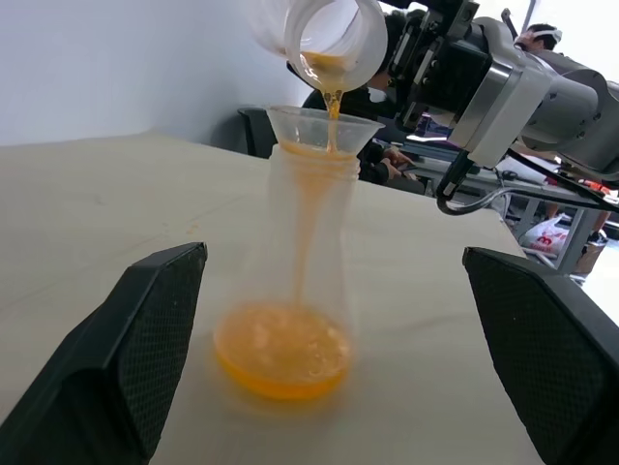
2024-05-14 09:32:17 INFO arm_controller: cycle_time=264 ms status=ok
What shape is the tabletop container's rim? Its rim is round and flares outward.
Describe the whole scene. A robot arm tips a clear container, pouring orange liquid into another clear container standing on a pale table. Two black gripper fingers frame the view from either side. People and some equipment are visible in the background.
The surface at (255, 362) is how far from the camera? around 219 mm
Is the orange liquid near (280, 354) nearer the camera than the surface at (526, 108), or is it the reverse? the surface at (526, 108)
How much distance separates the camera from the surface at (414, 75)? around 206 mm
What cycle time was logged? 264 ms
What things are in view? There are two clear containers with orange liquid, a robot arm, black gripper fingers, a pale table, a wall, and people in the background.
